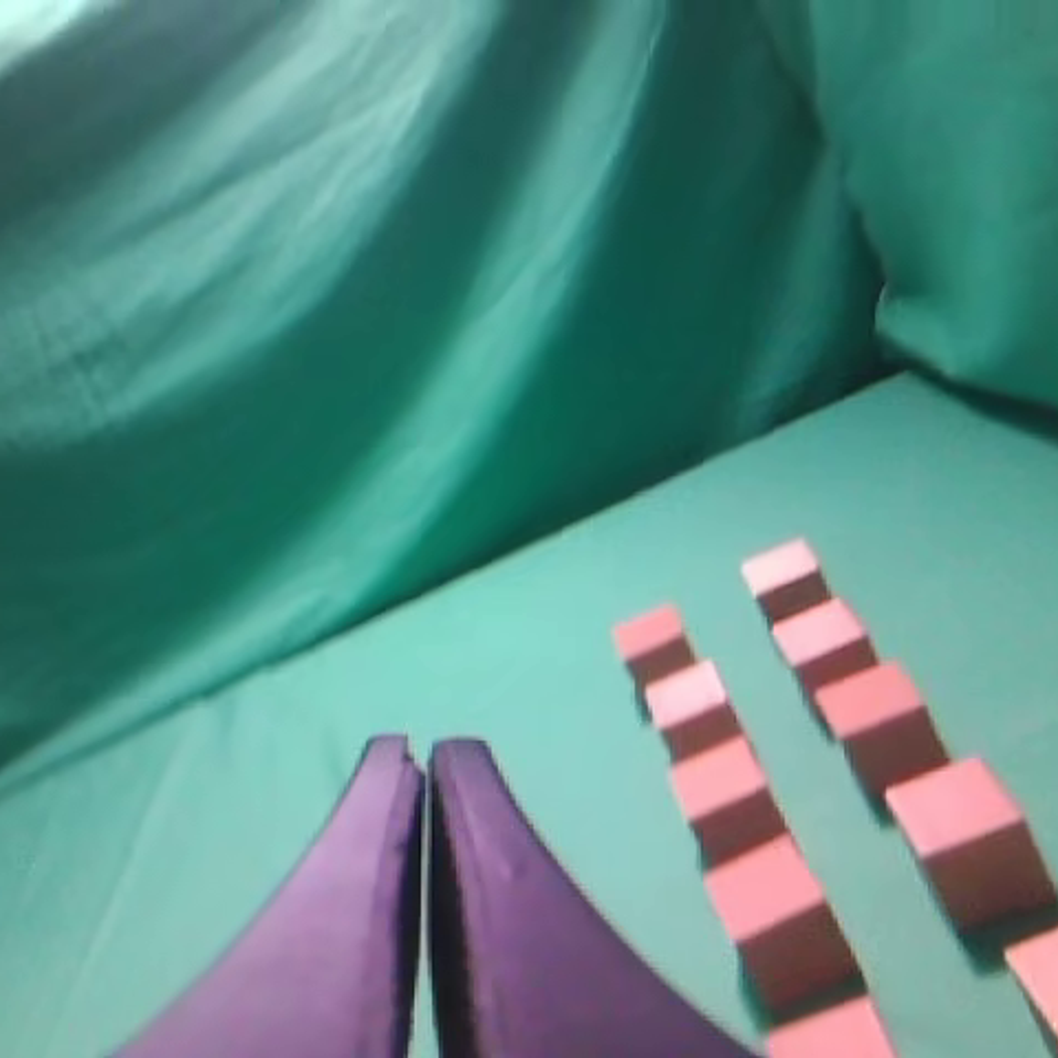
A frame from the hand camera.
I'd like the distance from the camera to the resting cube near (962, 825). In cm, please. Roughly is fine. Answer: Estimated at 31 cm.
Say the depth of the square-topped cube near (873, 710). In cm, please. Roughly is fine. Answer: It's 37 cm away.
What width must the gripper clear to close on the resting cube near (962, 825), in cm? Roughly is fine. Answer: roughly 3 cm
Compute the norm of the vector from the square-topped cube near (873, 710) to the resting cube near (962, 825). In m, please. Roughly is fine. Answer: I'd say 0.07 m.
